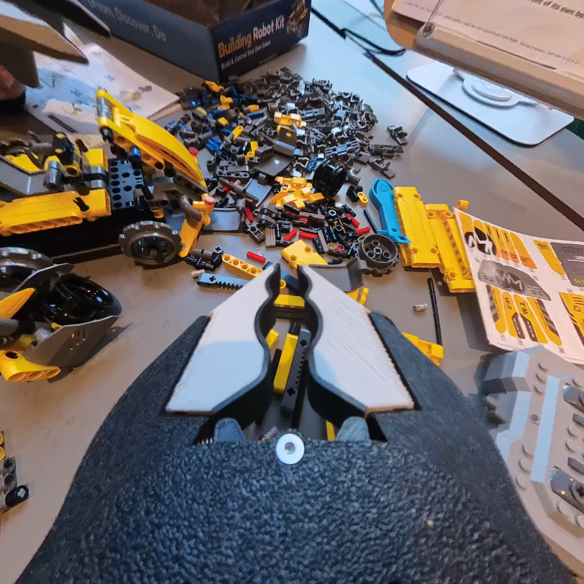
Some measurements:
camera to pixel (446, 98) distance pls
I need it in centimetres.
36.4 cm

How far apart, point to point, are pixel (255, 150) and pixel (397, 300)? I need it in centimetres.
19.3 cm

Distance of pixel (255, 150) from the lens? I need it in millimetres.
238 mm

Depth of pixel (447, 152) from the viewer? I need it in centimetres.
30.7 cm

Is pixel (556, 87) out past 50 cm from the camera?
No

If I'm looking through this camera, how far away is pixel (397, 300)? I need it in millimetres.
199 mm

